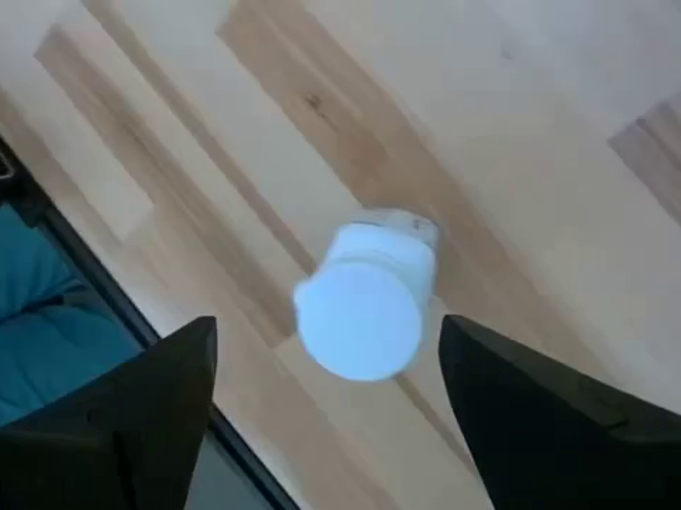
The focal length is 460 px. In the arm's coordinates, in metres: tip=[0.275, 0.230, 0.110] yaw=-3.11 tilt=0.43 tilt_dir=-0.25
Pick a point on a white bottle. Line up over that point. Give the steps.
White bottle: at (362, 299)
Spot straight below the gripper: (360, 299)
Offset right in the picture ≈ 0.001 m
Offset up in the picture ≈ 0.000 m
Picture right, in the arm's axes = (cos(yaw), sin(yaw)) = (cos(-3.11), sin(-3.11)) = (-1.000, -0.032)
Picture up, in the arm's axes = (-sin(yaw), cos(yaw)) = (0.032, -1.000)
Move = offset right × picture right + offset up × picture up = 0.001 × (-1.000, -0.032) + 0.000 × (0.032, -1.000) = (-0.001, 0.000) m
Goal = tip + move = (0.275, 0.230) + (-0.001, 0.000) = (0.274, 0.230) m
Distance to move = √((-0.001)² + 0.000²) = 0.001 m
Lined up before the move (within 0.02 m)? 0.001 < 0.02, so yes
